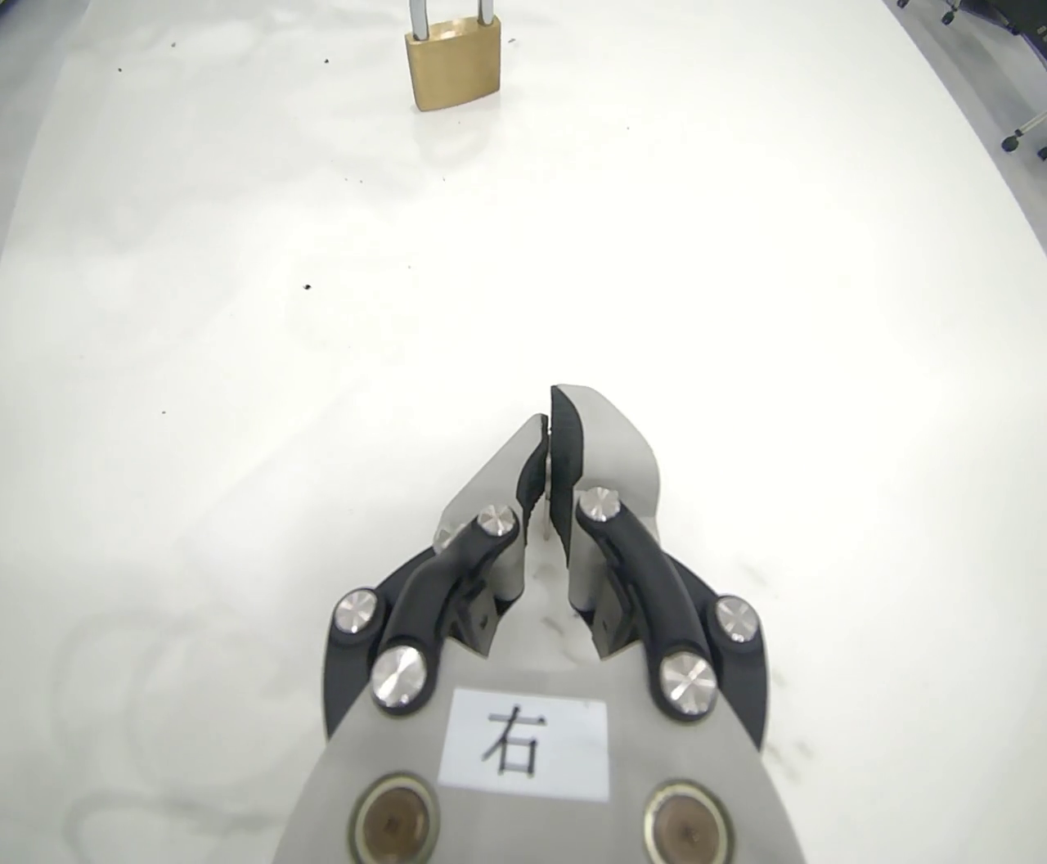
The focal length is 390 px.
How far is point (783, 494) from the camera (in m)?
0.147
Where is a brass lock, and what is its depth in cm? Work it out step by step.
Pixel: (452, 58)
Edge pixels: (407, 55), (500, 55)
Span in the image = 500 - 407 = 93 px
Physical span ~ 4.4 cm
Depth = focal length * physical span / span in the image = 390 * 4.4 / 93 = 18.5 cm
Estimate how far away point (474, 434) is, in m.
0.147
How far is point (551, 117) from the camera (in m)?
0.197
